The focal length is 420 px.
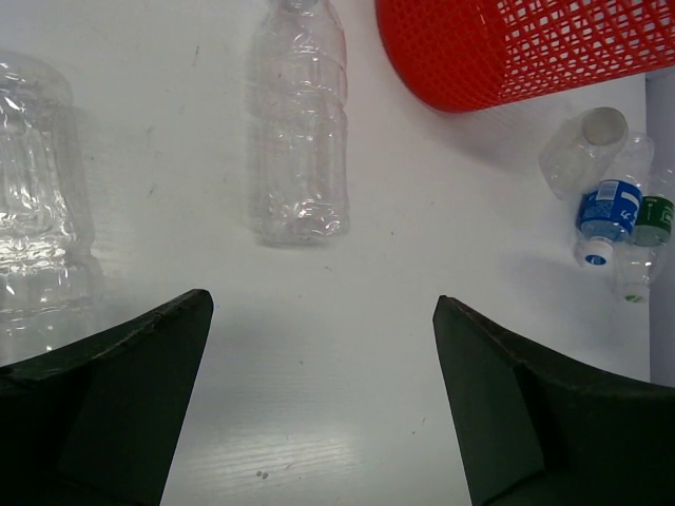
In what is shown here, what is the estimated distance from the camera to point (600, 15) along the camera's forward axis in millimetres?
280

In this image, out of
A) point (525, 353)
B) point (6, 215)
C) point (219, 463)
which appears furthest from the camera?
point (219, 463)

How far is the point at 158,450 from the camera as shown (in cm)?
10.9

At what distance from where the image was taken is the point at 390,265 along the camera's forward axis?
37.7 cm

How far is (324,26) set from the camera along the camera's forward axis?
30.2 centimetres

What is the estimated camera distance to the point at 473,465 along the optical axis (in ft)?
0.354

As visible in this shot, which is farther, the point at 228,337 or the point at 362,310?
the point at 362,310

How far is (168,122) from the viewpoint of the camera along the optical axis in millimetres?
273

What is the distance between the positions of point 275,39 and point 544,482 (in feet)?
1.108

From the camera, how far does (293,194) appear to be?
0.324 metres

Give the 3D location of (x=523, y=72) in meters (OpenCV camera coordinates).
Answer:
(0.154, -0.153, 0.339)

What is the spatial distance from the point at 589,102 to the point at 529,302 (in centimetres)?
35.2

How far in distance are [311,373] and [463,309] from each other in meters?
0.220

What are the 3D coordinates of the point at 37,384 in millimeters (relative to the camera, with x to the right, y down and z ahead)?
(-48, 21, 66)

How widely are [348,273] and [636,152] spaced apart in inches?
24.89

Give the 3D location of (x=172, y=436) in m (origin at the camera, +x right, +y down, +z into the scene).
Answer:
(-0.048, 0.052, 0.119)

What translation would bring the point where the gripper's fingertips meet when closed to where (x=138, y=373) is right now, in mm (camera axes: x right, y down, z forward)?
(-41, 11, -52)

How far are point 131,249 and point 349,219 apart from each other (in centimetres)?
15.7

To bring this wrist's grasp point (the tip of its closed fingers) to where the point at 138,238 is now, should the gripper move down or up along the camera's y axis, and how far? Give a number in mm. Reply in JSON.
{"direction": "up", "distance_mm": 28}

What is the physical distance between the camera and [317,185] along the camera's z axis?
336mm

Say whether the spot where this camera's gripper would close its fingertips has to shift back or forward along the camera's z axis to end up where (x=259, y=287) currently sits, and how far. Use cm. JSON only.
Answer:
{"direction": "forward", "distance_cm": 15.4}

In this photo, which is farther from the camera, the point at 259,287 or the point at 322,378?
the point at 322,378

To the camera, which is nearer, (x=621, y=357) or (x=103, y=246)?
(x=103, y=246)

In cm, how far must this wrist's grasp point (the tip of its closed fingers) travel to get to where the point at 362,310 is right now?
21.0

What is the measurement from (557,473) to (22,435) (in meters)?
0.086

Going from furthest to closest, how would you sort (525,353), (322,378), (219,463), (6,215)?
(322,378)
(219,463)
(6,215)
(525,353)

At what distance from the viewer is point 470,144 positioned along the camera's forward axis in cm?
45.4
